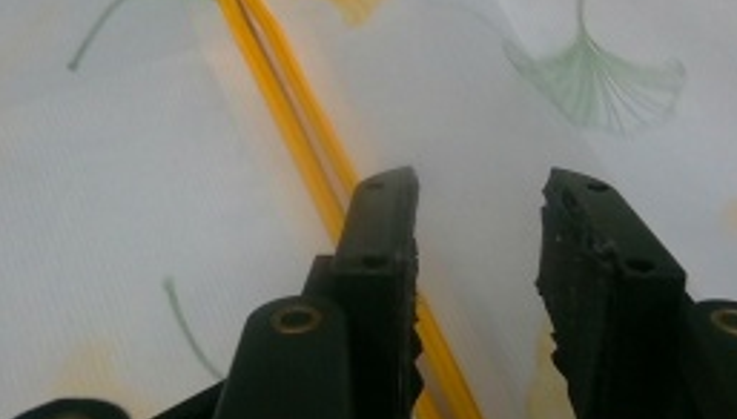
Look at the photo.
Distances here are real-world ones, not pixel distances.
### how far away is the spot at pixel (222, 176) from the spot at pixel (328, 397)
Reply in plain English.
~12cm

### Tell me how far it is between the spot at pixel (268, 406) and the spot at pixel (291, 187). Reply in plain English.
Somewhere around 12cm.

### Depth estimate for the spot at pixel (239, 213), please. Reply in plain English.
The camera is 17cm from the spot at pixel (239, 213).

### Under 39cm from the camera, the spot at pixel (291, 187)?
yes

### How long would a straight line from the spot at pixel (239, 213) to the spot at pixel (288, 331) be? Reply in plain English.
Best guess: 10cm.

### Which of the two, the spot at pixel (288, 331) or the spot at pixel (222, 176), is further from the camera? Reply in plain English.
My answer is the spot at pixel (222, 176).

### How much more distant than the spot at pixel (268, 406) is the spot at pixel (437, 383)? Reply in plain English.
Around 8cm, I think.

